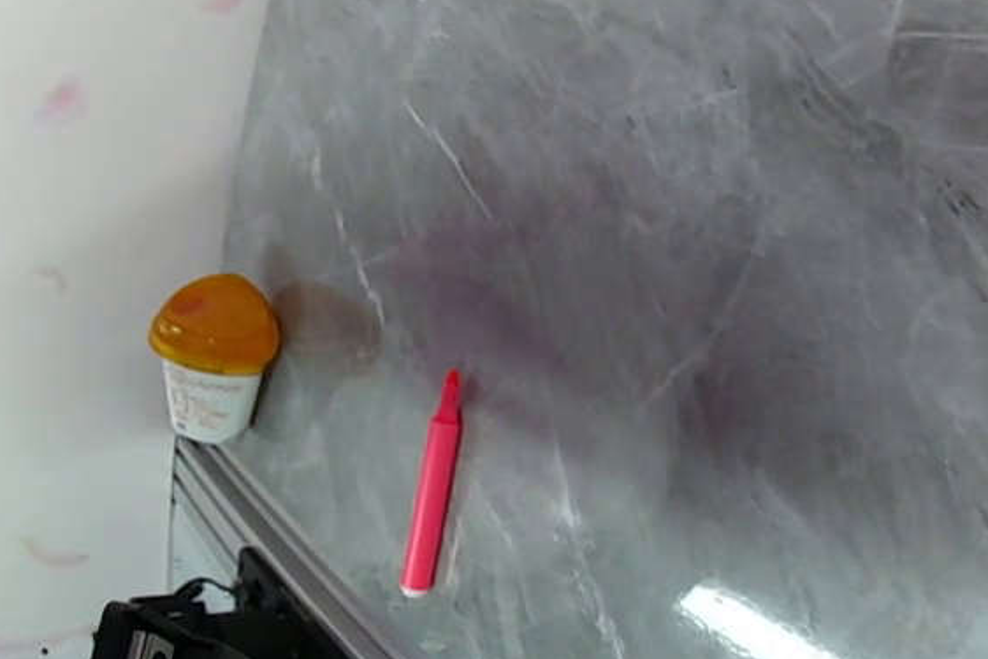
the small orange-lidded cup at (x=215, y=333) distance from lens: 50.6 cm
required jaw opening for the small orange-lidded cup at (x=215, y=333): 8.7 cm
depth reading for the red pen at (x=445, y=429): 37.1 cm
